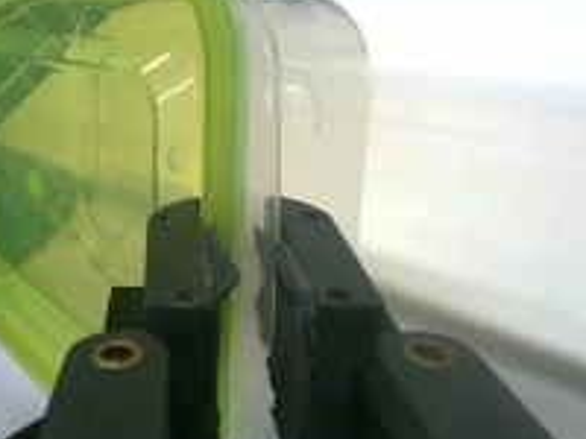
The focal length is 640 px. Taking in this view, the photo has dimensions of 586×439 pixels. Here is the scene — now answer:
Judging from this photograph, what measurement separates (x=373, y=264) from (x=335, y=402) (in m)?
0.345

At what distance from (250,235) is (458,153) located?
1.221 feet

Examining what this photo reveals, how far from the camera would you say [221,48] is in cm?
9.2

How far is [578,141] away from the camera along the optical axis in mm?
418

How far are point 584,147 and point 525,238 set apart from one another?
7.1cm

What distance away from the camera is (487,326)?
36.5 centimetres

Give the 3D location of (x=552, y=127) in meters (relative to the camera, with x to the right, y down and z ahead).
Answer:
(0.158, -0.058, 0.431)

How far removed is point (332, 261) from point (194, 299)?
0.069 ft

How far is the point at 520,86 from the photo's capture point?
1.472ft

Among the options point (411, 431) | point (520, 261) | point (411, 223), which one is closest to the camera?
point (411, 431)

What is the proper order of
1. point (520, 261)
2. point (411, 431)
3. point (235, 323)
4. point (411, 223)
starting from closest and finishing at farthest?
point (411, 431) → point (235, 323) → point (520, 261) → point (411, 223)

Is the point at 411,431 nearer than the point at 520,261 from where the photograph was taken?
Yes

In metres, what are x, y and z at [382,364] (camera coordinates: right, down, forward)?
(0.009, 0.015, 0.068)

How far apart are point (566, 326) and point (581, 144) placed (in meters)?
0.124

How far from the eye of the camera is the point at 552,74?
440 millimetres

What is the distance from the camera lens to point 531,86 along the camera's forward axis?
0.445 metres

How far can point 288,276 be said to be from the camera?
87 mm

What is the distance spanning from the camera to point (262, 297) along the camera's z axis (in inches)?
3.95

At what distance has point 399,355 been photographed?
0.230 feet

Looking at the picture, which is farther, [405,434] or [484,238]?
[484,238]

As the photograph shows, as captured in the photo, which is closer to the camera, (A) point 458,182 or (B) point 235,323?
(B) point 235,323

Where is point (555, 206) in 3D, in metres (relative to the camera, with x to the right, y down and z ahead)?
(0.149, -0.008, 0.401)
